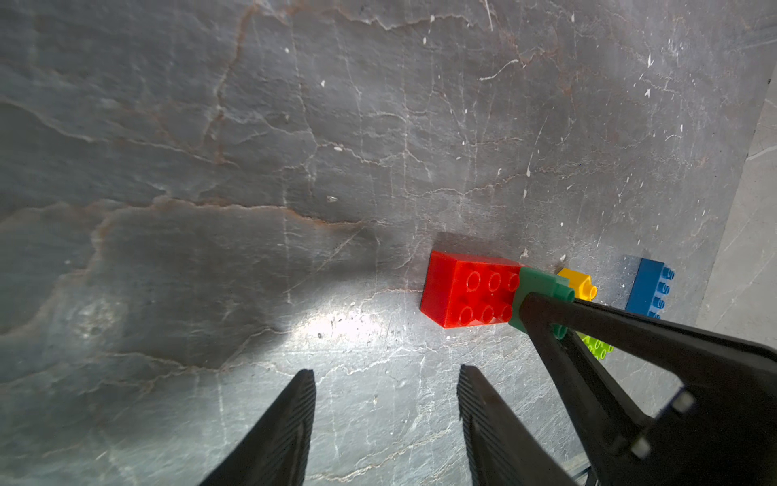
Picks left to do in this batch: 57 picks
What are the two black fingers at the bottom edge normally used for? They're normally used for gripping and picking up objects.
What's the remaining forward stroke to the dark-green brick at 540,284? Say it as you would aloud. five centimetres
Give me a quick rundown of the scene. A few studded bricks in red, dark green, yellow, lime and blue sit on the right side of a grey, veined surface. Black parts come in from the bottom and right edges, partly covering some of the bricks. The left side of the surface is clear apart from shadows and light reflections.
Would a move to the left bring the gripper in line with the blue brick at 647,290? no
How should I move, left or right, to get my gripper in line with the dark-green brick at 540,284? right
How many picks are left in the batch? 57 picks left
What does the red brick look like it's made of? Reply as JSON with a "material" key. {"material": "plastic"}
